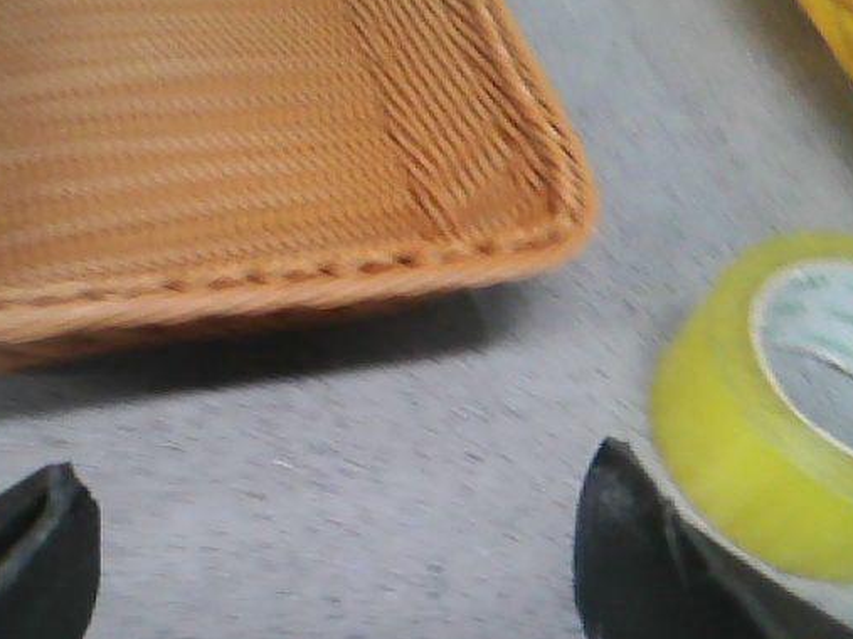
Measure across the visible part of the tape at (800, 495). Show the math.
Real span ≈ 10.4 cm
Opposite edges: (772, 241), (772, 564)
Span in pixels = 564 - 241 = 323 px
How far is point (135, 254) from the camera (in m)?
0.301
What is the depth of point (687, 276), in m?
0.330
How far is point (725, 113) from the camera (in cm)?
39.2
